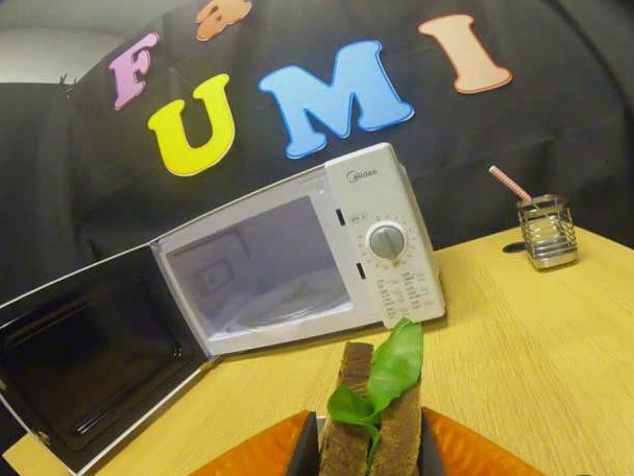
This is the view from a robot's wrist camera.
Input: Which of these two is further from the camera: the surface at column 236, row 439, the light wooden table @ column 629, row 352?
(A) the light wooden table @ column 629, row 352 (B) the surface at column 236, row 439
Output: (B)
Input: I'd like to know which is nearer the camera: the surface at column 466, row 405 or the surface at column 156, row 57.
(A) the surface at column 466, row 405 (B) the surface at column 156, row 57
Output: (A)
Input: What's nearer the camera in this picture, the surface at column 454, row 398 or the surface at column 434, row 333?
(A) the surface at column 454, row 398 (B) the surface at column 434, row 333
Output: (A)
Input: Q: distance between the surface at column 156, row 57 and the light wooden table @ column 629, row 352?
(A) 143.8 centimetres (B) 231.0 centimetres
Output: (A)
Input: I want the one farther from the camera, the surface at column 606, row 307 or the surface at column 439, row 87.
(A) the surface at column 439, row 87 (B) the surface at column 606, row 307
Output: (A)
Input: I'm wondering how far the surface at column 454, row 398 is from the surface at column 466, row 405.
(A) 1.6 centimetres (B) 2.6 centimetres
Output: (A)
